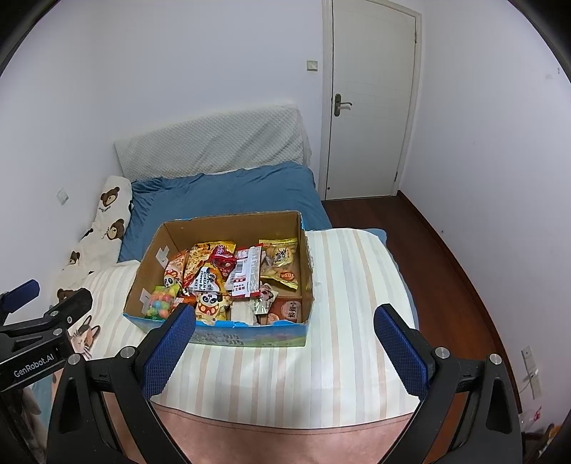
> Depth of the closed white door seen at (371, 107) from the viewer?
The closed white door seen at (371, 107) has a depth from the camera of 1.24 metres.
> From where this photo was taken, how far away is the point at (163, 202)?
The photo places the point at (163, 202) at a depth of 1.15 metres.
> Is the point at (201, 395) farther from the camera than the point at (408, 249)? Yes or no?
No
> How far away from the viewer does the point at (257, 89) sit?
In camera coordinates, the point at (257, 89) has a depth of 1.08 metres.
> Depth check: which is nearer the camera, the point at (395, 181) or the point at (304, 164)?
Of the point at (395, 181) and the point at (304, 164), the camera is closer to the point at (304, 164).
